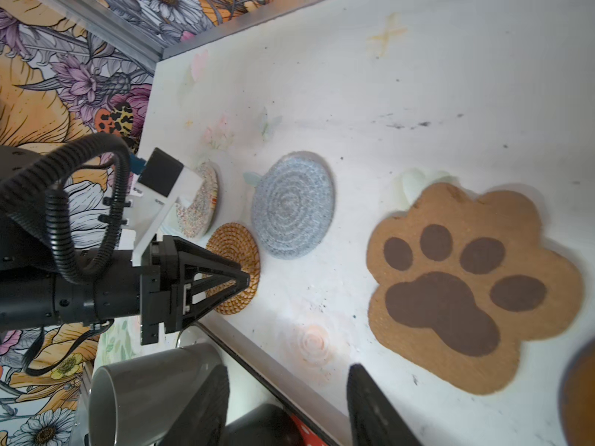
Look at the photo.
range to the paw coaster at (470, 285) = 16.4 centimeters.
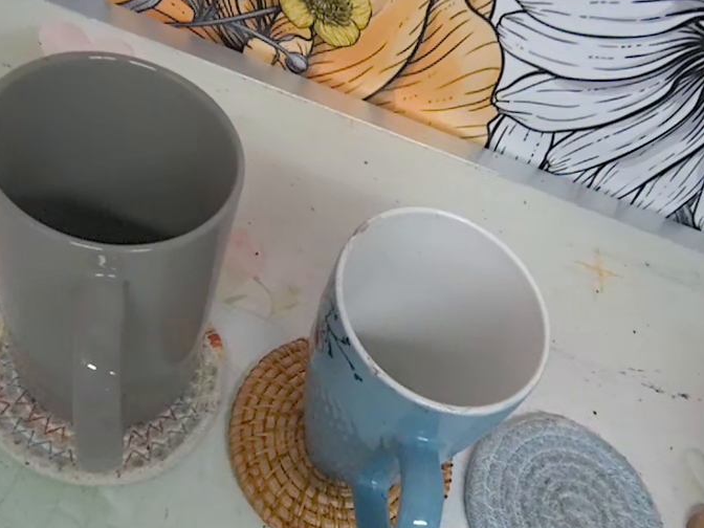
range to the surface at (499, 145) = 52.2 centimeters.
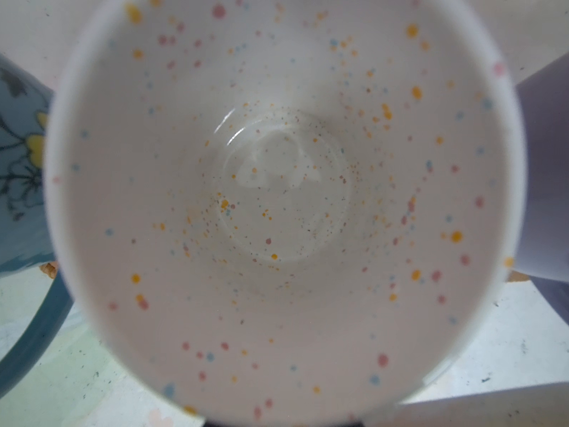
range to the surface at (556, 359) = 15.2 centimeters.
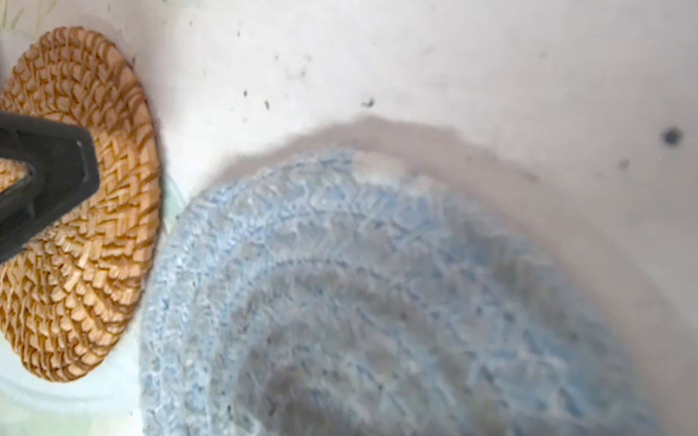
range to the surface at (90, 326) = 14.5 centimeters.
